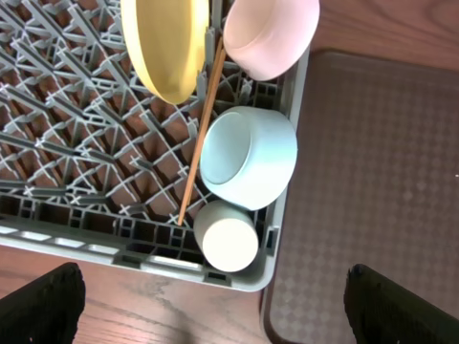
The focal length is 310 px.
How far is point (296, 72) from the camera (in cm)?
33.8
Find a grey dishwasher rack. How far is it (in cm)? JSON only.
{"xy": [16, 143], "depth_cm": 40.8}
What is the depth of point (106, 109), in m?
0.411
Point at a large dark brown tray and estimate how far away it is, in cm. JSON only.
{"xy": [390, 191], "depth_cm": 42.4}
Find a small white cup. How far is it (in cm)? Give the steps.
Location: (228, 242)
Opposite edges: (199, 249), (252, 223)
Apparent size = √((252 - 199)² + (249 - 223)²) = 59 px
Real size ≈ 6.0 cm
Depth = focal length · real size / apparent size = 310 · 6.0 / 59 = 31.5 cm
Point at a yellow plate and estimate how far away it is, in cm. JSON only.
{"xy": [165, 43], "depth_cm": 35.4}
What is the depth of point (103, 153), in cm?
41.2
